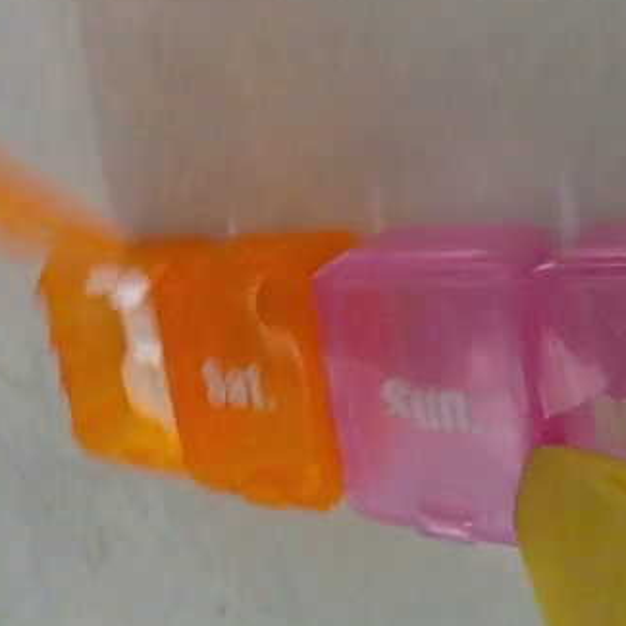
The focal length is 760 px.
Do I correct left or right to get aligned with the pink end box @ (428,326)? Right.
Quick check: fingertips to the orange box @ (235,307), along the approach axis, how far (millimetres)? Approximately 29 mm.
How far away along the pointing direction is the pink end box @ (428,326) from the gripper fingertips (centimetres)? Approximately 1.3 cm.
